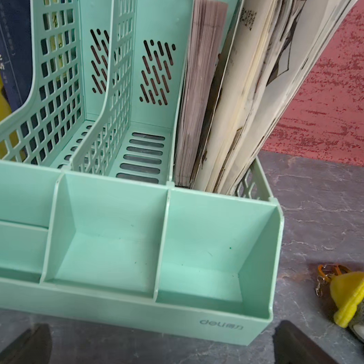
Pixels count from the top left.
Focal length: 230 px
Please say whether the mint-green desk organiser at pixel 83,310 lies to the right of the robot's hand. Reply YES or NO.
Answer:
NO
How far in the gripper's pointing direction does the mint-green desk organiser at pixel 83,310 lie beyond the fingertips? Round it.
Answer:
approximately 6cm
